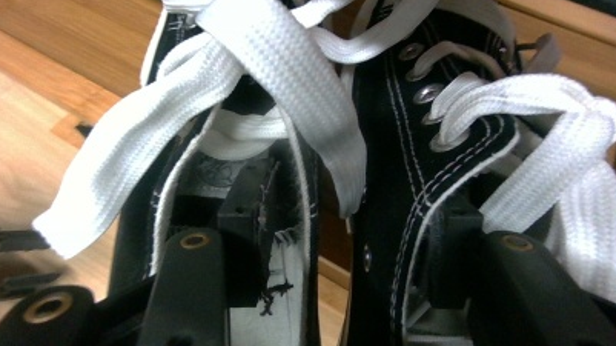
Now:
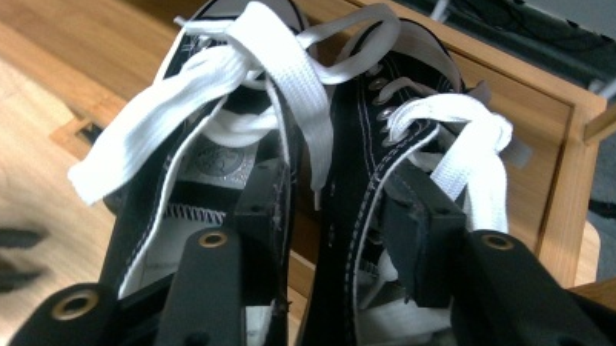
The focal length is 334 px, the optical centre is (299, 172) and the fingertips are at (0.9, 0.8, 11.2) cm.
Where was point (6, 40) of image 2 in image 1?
out of view
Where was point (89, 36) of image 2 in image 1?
[68, 20]
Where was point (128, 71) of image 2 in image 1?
[116, 58]
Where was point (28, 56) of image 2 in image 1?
[1, 50]
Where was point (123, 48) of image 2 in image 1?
[107, 31]
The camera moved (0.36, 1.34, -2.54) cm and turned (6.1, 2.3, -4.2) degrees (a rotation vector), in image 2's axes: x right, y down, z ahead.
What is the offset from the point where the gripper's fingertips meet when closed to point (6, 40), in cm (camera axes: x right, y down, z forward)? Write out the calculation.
Same point in image 1: out of view, so can't triangulate
Depth ≈ 22.0 cm
Right of the camera = (x - centre x) * depth / focal length = (6 - 299) * 22.0 / 334 = -19.3 cm
Down from the camera = (y - centre y) * depth / focal length = (40 - 172) * 22.0 / 334 = -8.7 cm
Offset = (right, down, depth) - fingertips = (-19.3, -8.7, 22.0) - (0.9, 0.8, 11.2) = (-20.2, -9.5, 10.8) cm
Between the fingers? no
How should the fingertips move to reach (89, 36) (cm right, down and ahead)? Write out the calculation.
Same point in image 1: (68, 20)
Lens distortion: small
Without the rotation = (68, 20) rotated by (-6.1, -2.3, 4.2) degrees = (69, 41)
Shift in x = 69 - 89 = -20 px
Pixels from centre = 69 - 299 = -230 px
Depth = (focal length * move right - pixels from centre * move ahead) / shift = (334 * 0.36 - (-230) * (-2.54)) / (-20) = (120.24 - 584.2) / (-20) = -463.96 / (-20) = 23.2 cm
Right of the camera ≈ -14.7 cm
Down from the camera ≈ -9.6 cm
Offset = (right, down, depth) - fingertips = (-14.7, -9.6, 23.2) - (0.9, 0.8, 11.2) = (-15.6, -10.4, 12.0) cm
Between the fingers? no
